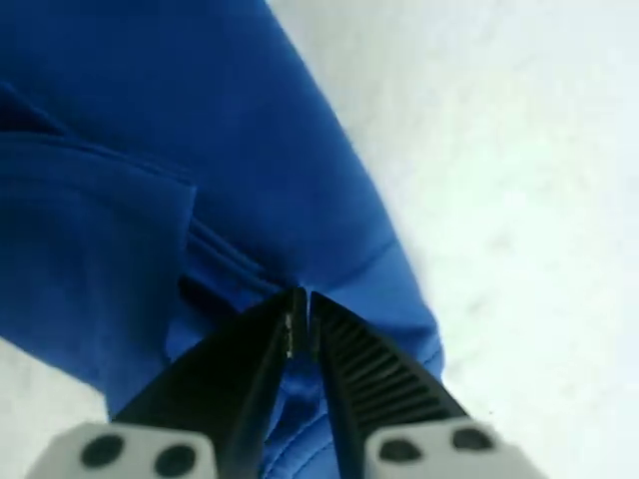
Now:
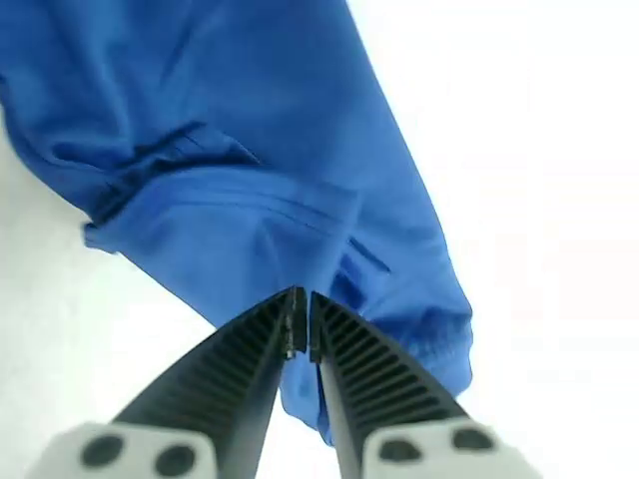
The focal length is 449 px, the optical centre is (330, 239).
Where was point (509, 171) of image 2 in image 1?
[500, 68]
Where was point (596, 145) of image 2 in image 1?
out of view
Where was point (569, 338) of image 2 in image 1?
[616, 323]
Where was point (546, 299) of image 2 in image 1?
[577, 271]
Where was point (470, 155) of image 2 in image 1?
[427, 48]
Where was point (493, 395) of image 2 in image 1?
[500, 408]
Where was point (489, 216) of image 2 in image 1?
[471, 150]
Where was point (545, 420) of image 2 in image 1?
[581, 434]
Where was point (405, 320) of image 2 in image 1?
hidden
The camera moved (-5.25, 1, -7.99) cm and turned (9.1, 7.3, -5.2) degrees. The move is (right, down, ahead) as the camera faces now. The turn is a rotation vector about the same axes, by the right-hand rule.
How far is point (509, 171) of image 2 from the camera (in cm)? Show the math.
Same point in image 1: (500, 68)
Lens distortion: small
Without the rotation = (500, 68) rotated by (-9.1, -7.3, 5.2) degrees = (442, 163)
Parallax in x = 442 - 509 = -67 px
Pixels from centre = 442 - 330 = 112 px
Depth = (focal length * move right - pixels from centre * move ahead) / parallax = (449 * (-5.25) - 112 * (-7.99)) / (-67) = (-2357.25 - (-894.88)) / (-67) = -1462.37 / (-67) = 21.8 cm
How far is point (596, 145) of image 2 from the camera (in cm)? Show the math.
Same point in image 1: out of view, so can't triangulate
Depth by eye ≈ 22.2 cm
